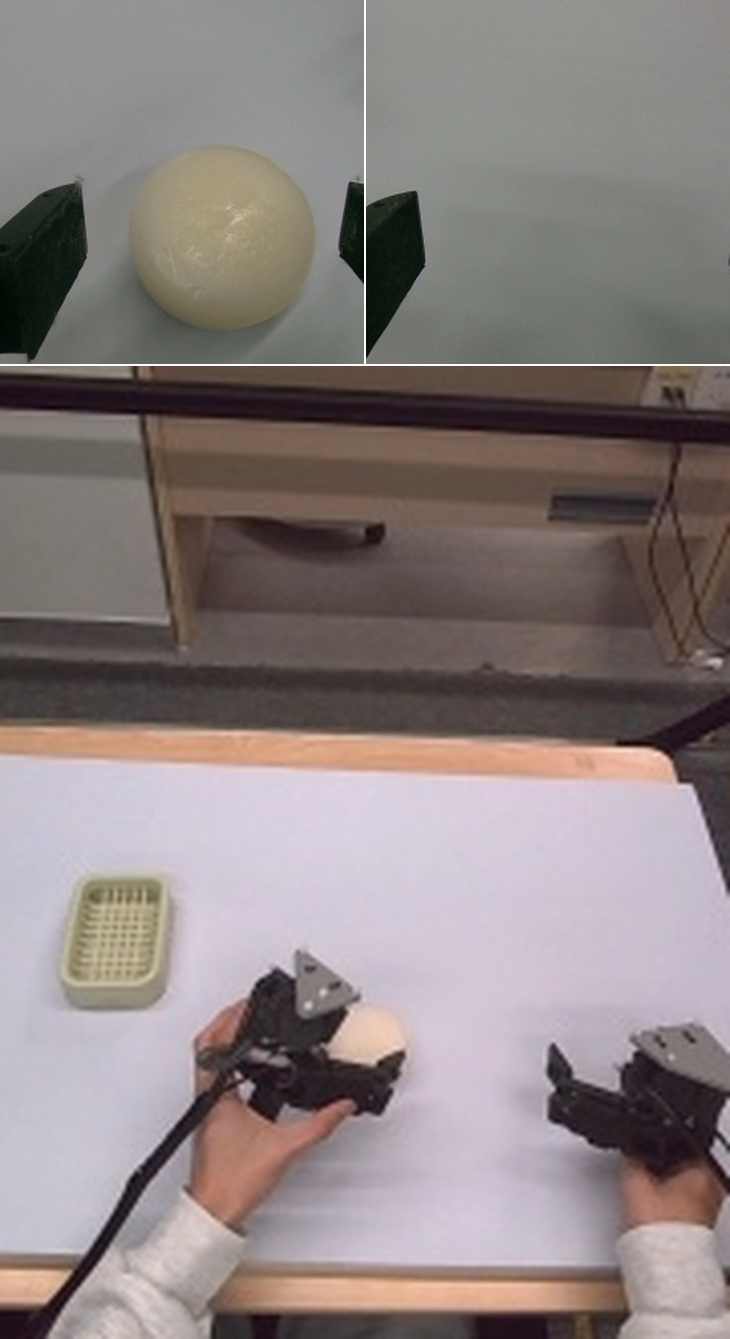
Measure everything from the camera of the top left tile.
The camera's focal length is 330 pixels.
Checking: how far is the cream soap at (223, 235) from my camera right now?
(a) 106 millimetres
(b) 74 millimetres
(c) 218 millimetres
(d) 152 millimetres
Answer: (a)
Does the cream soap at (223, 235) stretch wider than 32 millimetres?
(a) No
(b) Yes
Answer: (b)
